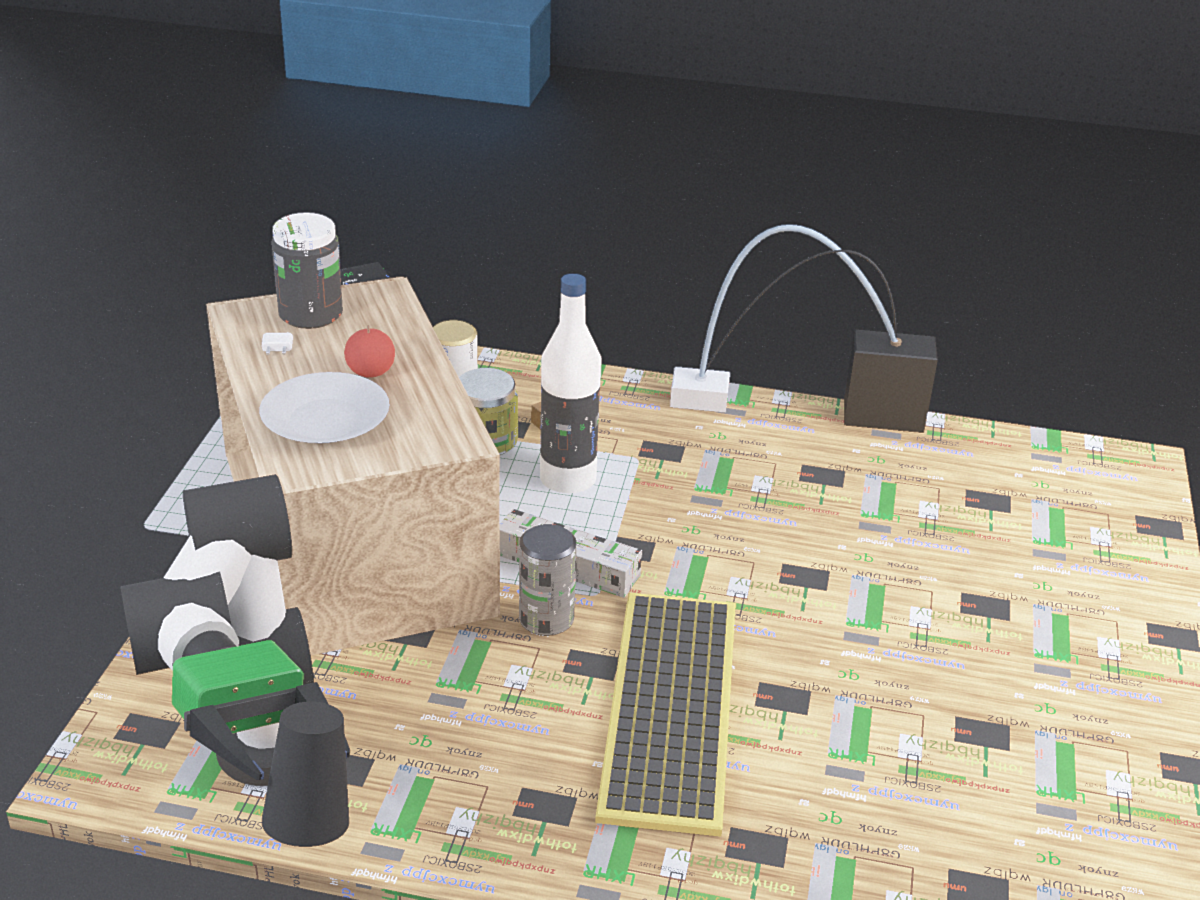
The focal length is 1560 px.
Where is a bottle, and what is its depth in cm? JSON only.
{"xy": [570, 397], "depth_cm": 199.1}
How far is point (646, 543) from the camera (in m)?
2.00
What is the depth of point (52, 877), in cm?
237.8
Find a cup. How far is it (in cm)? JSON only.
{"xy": [308, 777], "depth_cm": 128.4}
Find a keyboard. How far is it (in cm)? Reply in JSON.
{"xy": [669, 717], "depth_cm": 172.3}
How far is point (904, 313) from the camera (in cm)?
388.7
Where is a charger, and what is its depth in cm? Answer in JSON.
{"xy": [277, 342], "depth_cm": 189.4}
